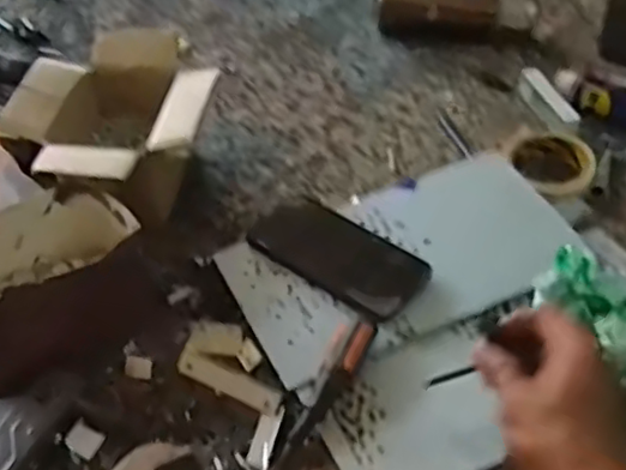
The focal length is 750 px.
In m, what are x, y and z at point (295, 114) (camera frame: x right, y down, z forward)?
(-0.020, -0.137, 0.901)

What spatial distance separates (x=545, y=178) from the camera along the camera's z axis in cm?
81.8

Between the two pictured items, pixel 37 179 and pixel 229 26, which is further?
pixel 229 26

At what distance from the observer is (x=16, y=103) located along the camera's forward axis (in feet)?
2.348

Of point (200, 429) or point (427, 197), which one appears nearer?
point (200, 429)

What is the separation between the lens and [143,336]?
0.653 meters

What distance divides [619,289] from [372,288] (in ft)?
0.670

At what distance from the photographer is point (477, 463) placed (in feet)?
1.792

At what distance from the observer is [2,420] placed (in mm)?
553

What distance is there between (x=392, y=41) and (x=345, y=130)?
209 millimetres

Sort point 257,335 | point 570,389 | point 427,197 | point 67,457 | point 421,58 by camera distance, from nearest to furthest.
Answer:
point 570,389
point 67,457
point 257,335
point 427,197
point 421,58

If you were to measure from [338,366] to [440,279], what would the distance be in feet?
0.494

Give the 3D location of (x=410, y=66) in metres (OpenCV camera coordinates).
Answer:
(0.122, -0.206, 0.968)

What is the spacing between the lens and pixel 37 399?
0.569 meters

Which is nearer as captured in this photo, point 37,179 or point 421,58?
point 37,179

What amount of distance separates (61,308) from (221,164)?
0.974ft

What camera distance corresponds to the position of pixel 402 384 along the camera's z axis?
1.992 feet

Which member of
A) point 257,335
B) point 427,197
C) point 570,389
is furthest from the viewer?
point 427,197

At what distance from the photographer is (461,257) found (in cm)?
69.7

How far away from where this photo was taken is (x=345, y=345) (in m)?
0.595

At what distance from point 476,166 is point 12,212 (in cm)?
43.9

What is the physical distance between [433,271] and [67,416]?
13.39 inches

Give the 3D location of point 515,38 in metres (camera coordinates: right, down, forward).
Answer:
(0.272, -0.258, 1.046)
